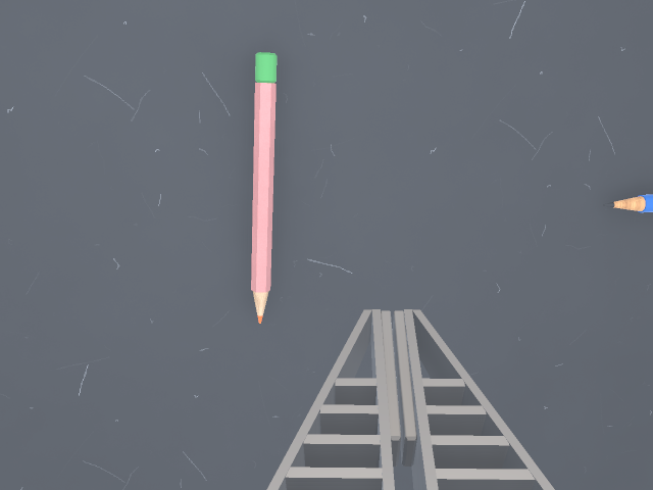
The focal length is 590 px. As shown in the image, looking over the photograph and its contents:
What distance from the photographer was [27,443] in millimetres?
320

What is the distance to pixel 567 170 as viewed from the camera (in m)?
0.32

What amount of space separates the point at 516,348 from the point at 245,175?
0.18m

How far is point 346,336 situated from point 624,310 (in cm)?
16.4

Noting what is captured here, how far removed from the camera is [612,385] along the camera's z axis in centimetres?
35.6

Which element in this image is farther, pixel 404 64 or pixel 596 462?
pixel 596 462

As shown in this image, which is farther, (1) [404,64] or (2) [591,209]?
(2) [591,209]

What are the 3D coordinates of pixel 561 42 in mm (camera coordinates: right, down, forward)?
(119, -102, 300)

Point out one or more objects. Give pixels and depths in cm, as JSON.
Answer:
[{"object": "pencil", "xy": [263, 178], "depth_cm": 28.9}]

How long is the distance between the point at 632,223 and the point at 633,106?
64 mm

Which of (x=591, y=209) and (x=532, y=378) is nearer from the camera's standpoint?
(x=591, y=209)

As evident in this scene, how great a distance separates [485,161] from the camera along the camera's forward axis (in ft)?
1.02

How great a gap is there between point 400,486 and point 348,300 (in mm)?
124

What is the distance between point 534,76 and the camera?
0.993ft

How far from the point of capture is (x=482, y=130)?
0.31 metres

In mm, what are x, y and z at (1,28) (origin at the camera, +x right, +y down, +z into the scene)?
(-146, -98, 267)

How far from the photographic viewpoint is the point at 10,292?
0.977 ft

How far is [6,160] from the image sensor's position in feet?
0.93
